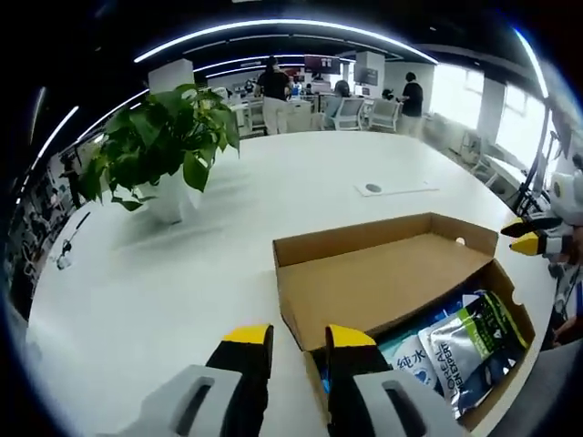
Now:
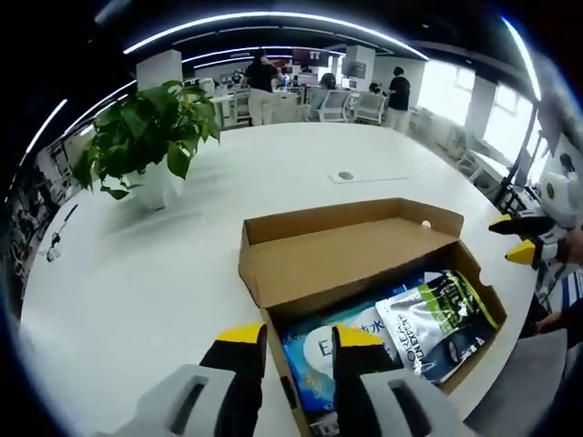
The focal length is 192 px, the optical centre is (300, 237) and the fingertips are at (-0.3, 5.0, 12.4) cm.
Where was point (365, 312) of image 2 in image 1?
[407, 341]
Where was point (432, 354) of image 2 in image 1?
[470, 380]
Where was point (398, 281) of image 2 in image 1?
[439, 307]
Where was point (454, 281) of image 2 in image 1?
[489, 303]
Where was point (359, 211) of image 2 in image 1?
[393, 228]
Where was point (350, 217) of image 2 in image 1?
[384, 235]
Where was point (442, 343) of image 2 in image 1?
[479, 368]
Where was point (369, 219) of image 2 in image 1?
[402, 237]
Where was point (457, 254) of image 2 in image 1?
[492, 274]
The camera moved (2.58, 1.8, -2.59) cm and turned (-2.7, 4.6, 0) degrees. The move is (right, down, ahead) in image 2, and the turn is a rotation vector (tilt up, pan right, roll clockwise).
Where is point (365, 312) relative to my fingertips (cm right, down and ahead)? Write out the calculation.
In image 1: (407, 341)
Lens distortion: too large to triangulate
Estimated depth: about 19.7 cm
Right of the camera: about 7.4 cm
Down from the camera: about 8.5 cm
Offset = (right, down, depth) - fingertips = (7.4, 8.5, 19.7) - (-0.3, 5.0, 12.4) = (7.7, 3.5, 7.3) cm
Is that point where the fingertips would close? no
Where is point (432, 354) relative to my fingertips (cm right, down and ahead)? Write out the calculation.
In image 1: (470, 380)
Lens distortion: too large to triangulate
Estimated depth: about 13.7 cm
Right of the camera: about 13.8 cm
Down from the camera: about 12.2 cm
Offset = (right, down, depth) - fingertips = (13.8, 12.2, 13.7) - (-0.3, 5.0, 12.4) = (14.1, 7.2, 1.3) cm
Is that point where the fingertips would close? no
